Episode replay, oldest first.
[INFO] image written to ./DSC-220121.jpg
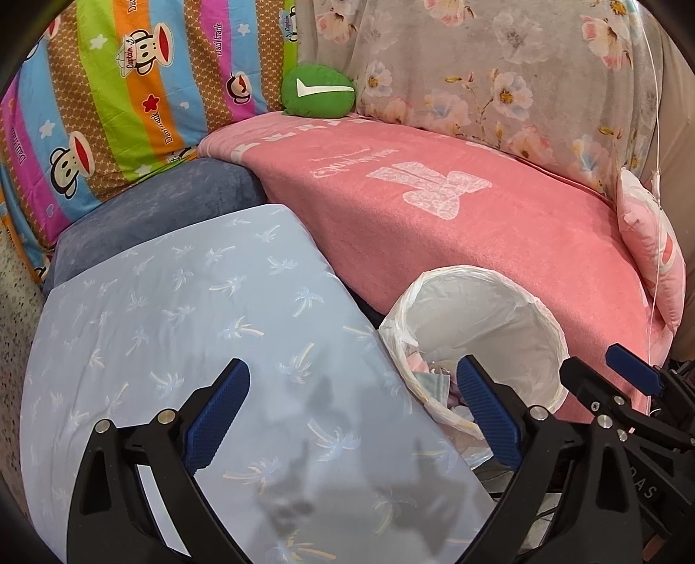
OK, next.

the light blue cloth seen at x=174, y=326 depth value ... 29.9 centimeters
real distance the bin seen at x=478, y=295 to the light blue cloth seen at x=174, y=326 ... 45.1 centimeters
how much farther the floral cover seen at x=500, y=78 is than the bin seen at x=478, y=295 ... 20.7 centimeters
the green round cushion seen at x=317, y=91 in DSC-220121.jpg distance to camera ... 97.8 centimeters
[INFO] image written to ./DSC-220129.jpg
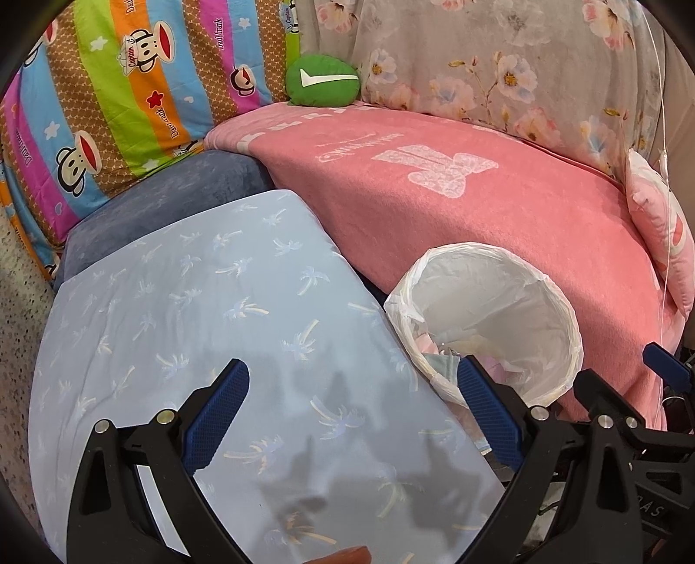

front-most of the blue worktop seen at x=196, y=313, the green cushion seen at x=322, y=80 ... the blue worktop
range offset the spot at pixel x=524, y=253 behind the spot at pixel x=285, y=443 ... 12.7 centimeters
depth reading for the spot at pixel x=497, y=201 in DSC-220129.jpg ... 41.2 centimeters
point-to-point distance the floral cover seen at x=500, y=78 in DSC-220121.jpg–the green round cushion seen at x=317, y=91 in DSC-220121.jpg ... 78.2 centimeters
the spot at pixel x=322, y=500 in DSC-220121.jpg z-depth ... 17.6 centimeters
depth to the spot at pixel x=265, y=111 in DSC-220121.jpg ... 99.4 centimeters
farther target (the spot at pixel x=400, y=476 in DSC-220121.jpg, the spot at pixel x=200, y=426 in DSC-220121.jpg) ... the spot at pixel x=400, y=476 in DSC-220121.jpg
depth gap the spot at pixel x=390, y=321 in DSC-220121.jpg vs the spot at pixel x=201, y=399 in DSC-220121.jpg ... 22.5 centimeters
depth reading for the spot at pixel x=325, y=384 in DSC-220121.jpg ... 26.1 centimeters
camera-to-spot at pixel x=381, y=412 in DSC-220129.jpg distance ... 22.4 centimeters
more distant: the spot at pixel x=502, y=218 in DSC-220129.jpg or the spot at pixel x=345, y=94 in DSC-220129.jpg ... the spot at pixel x=345, y=94 in DSC-220129.jpg
